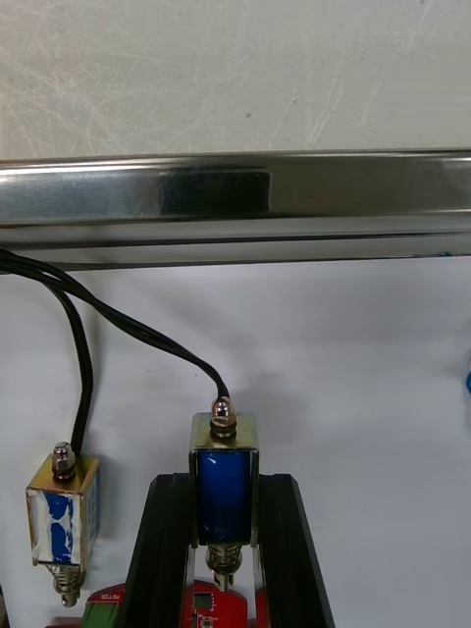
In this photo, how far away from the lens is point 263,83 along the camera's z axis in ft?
0.314

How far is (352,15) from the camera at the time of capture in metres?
0.093

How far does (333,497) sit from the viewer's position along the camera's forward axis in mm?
124

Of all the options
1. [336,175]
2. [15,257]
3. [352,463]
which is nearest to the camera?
[336,175]

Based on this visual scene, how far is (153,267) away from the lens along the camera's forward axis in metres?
0.104

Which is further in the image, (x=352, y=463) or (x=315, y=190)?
(x=352, y=463)

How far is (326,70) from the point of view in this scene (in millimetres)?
96

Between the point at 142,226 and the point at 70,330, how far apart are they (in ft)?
0.157

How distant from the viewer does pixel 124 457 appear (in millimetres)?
117

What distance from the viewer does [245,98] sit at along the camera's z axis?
0.316 ft

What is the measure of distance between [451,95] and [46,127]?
0.340 ft

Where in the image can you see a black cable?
(78, 328)

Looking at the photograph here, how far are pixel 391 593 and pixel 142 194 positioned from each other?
0.156 meters

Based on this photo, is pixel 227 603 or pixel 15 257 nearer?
pixel 15 257

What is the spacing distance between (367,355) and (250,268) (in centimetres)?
4.3

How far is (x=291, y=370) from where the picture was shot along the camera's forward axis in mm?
113

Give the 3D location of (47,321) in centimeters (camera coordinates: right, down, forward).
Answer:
(-4.9, 0.5, 10.5)

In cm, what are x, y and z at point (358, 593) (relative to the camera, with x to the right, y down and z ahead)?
(4.6, 10.1, 13.4)
